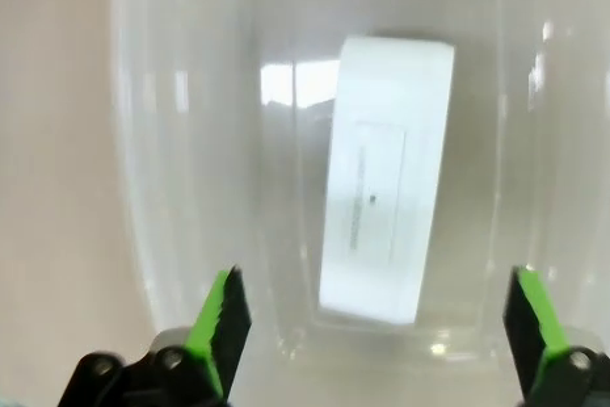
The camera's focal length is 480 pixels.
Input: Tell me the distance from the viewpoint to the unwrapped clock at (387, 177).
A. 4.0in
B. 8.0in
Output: B
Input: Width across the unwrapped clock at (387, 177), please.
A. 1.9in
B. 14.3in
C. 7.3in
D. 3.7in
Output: A
